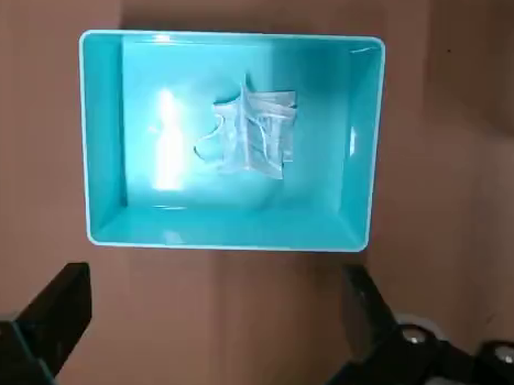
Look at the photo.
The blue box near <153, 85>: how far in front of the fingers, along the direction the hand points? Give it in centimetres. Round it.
approx. 41 centimetres
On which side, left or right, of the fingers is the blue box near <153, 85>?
left
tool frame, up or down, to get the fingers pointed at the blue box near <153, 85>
up
